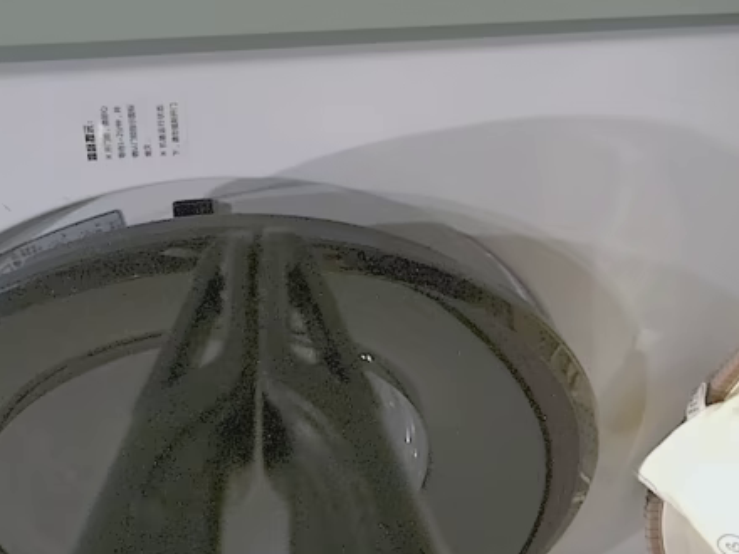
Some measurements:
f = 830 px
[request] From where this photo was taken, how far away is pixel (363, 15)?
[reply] 373 mm.
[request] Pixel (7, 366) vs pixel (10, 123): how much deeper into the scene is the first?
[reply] 62 mm.
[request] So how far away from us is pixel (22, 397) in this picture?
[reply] 455 mm.
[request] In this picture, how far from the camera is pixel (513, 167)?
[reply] 451 mm.
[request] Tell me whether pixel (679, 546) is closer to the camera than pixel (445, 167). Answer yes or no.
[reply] No.
